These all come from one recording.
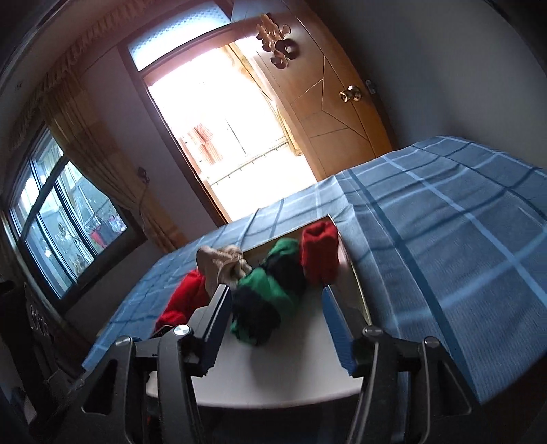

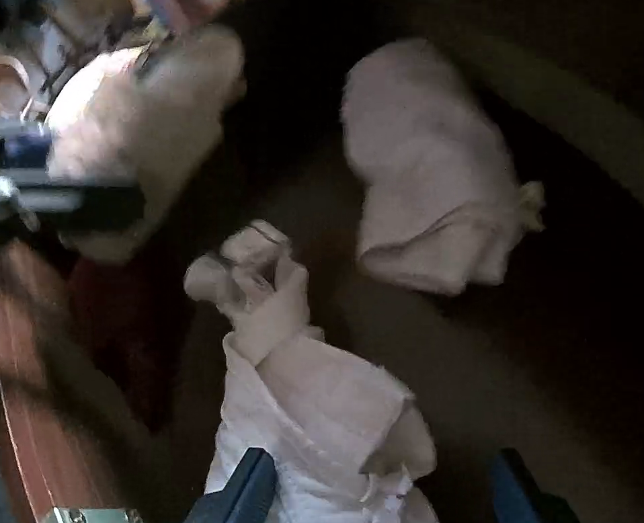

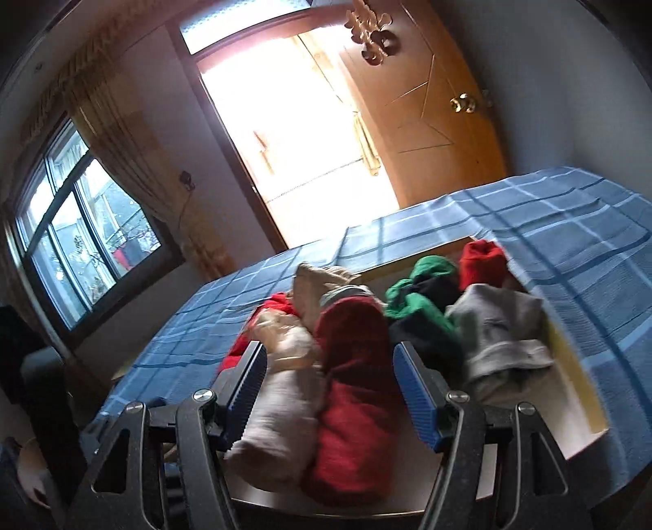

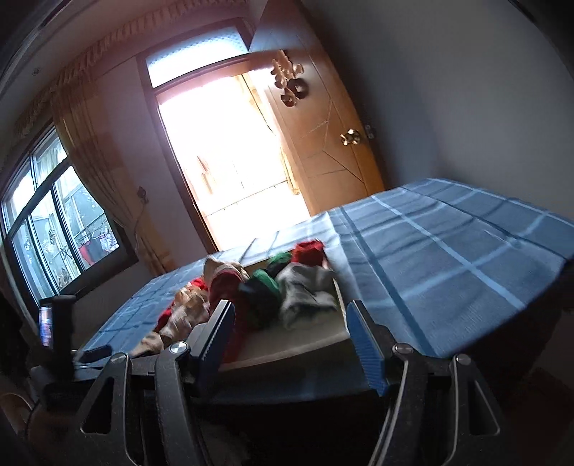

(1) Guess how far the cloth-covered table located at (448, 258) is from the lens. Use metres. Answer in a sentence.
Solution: It's roughly 0.23 m from the lens.
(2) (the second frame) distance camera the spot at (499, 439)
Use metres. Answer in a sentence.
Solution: I'd say 0.12 m.
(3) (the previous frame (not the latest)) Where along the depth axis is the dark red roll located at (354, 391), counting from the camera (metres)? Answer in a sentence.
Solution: It's about 0.14 m away.
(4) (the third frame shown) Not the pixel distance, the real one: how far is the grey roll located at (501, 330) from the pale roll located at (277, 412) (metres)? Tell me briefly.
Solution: Around 0.14 m.
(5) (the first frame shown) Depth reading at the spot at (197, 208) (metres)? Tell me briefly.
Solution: Approximately 1.38 m.
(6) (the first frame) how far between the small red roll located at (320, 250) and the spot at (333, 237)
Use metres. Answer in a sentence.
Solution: It comes to 0.02 m.
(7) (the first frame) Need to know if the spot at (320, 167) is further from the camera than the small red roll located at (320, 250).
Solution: yep
